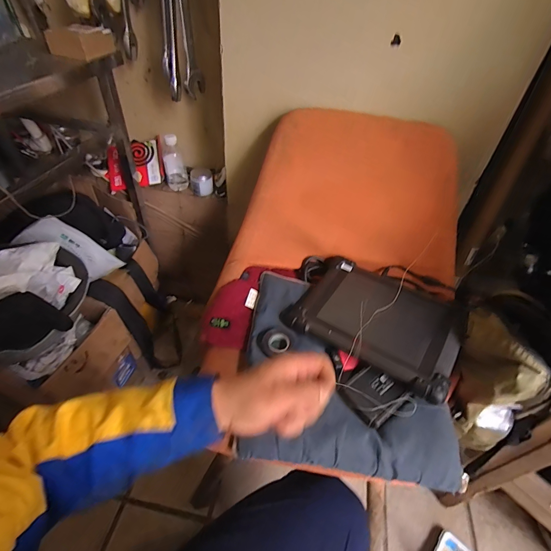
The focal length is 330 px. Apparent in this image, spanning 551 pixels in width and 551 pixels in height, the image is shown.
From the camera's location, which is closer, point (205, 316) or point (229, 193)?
point (205, 316)

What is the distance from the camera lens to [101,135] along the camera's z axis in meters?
0.833

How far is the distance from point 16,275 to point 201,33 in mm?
660

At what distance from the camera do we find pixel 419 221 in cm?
68.7

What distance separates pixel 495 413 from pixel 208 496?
0.669 meters

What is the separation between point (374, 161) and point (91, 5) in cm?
66.2

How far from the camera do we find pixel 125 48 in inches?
30.87

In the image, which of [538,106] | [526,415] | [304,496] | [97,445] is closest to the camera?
[97,445]

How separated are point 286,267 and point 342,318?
0.623ft

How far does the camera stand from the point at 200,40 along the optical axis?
781mm

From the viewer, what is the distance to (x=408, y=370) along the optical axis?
56.3cm

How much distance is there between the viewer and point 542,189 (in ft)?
2.626

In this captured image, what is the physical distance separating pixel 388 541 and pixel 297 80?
110.6 centimetres

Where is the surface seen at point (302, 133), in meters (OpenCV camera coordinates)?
(0.057, -0.294, 0.688)

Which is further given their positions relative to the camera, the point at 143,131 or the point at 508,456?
the point at 143,131

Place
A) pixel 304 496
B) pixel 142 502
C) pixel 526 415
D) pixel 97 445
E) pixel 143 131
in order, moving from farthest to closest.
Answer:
pixel 143 131, pixel 142 502, pixel 526 415, pixel 304 496, pixel 97 445

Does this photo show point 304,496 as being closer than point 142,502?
Yes

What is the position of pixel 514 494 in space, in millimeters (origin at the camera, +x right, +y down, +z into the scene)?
(532, 488, 737)

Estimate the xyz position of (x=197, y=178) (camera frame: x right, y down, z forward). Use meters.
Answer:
(-0.215, -0.266, 0.910)

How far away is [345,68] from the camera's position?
76.0 centimetres

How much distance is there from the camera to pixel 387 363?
1.883 feet

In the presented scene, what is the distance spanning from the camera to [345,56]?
746mm

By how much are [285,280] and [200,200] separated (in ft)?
1.384
